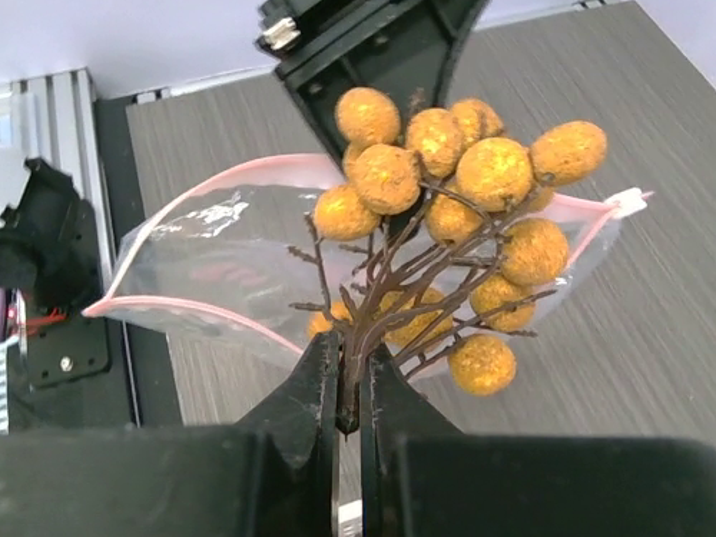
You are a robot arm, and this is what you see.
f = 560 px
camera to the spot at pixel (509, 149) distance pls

about 0.18m

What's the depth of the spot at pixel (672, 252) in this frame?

about 0.57m

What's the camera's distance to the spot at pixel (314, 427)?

about 0.09m

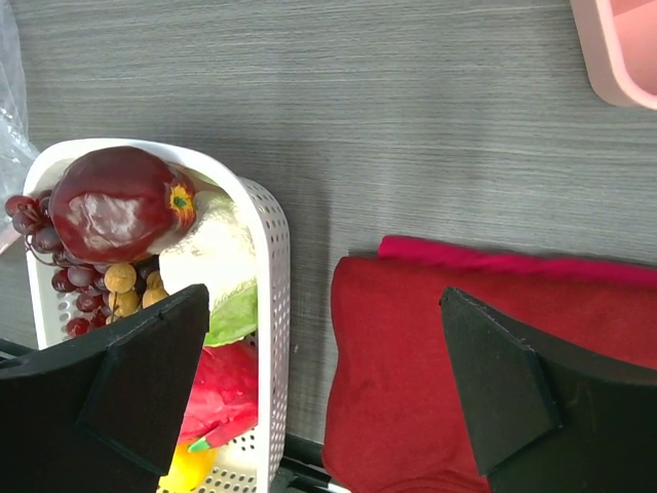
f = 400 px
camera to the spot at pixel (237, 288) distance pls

about 0.28m

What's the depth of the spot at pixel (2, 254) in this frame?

about 0.51m

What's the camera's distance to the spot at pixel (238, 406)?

about 0.31m

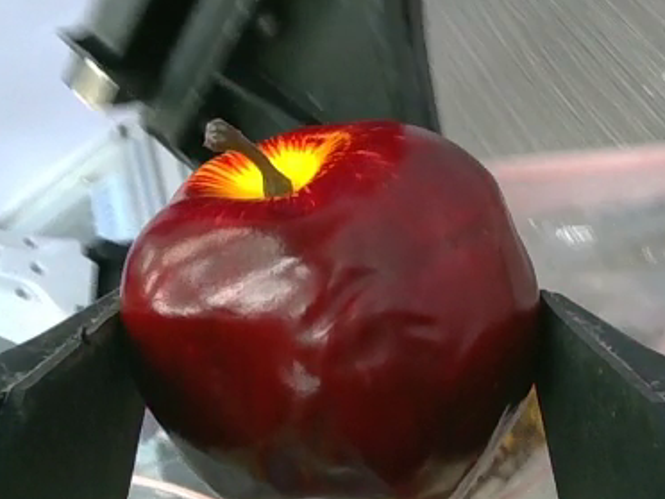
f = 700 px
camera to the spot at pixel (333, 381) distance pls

about 0.10m

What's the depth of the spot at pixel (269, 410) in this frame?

about 0.11m

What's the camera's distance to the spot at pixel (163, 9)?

about 0.16m

